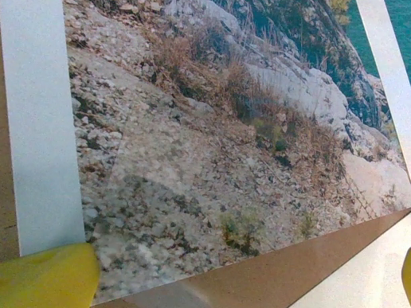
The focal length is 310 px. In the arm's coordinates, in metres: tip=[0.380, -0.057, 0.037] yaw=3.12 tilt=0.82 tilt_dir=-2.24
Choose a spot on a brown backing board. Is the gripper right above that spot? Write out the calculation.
Brown backing board: at (251, 284)
Where the gripper would land: (211, 249)
Offset right in the image ≈ 0.018 m
Offset up in the image ≈ -0.016 m
Image right, in the arm's axes = (cos(yaw), sin(yaw)) = (cos(3.12), sin(3.12)) = (-1.000, 0.022)
Image up, in the arm's axes = (-sin(yaw), cos(yaw)) = (-0.022, -1.000)
Move = offset right × image right + offset up × image up = 0.018 × (-1.000, 0.022) + (-0.016) × (-0.022, -1.000) = (-0.018, 0.016) m
Target = tip + move = (0.380, -0.057) + (-0.018, 0.016) = (0.362, -0.041) m
Distance to move = √((-0.018)² + 0.016²) = 0.024 m
Lined up (within 0.02 m)? 0.024 ≥ 0.02, so no
